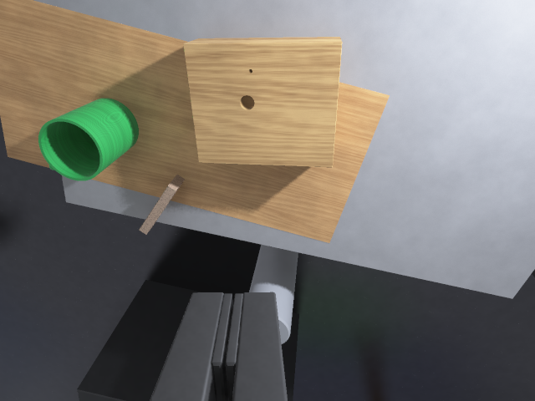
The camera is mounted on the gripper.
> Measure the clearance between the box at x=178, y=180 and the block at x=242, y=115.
7 cm
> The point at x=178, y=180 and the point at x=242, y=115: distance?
16 cm
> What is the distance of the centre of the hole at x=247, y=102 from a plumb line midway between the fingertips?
7 cm
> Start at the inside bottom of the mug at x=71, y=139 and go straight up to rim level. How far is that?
9 cm
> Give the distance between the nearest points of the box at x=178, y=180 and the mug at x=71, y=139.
7 cm
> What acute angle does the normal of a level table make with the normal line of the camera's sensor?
31 deg
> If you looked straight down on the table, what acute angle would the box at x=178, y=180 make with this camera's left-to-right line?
54 deg
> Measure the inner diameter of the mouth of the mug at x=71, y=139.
7 cm
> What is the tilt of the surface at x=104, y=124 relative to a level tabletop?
90 deg
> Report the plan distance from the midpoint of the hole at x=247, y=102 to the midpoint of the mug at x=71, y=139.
21 cm
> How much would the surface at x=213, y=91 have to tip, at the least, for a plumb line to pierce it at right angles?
0 deg
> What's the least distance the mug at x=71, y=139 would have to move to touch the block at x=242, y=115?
10 cm
